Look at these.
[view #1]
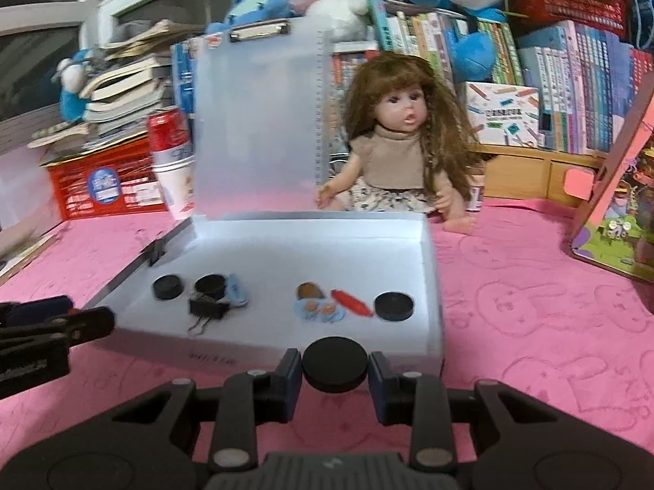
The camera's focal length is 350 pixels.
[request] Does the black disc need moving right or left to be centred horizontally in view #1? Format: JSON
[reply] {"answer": "right"}
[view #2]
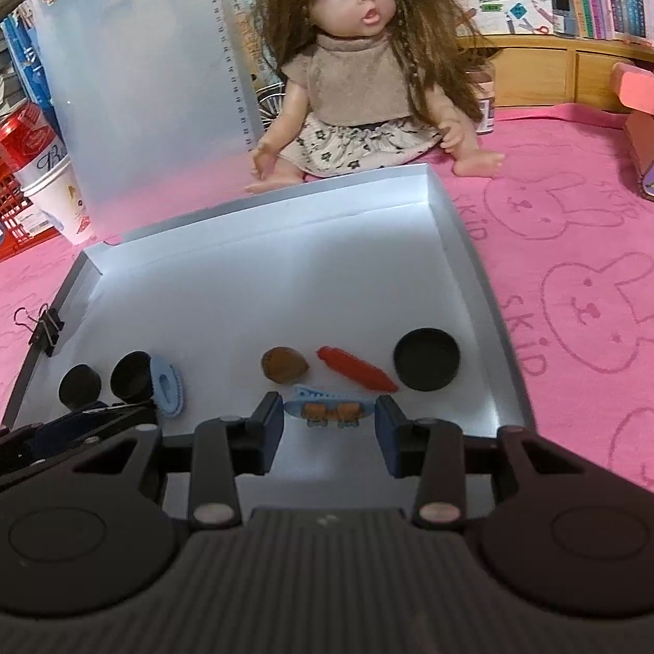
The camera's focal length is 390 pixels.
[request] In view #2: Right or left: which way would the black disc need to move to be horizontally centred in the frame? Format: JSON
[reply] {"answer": "left"}
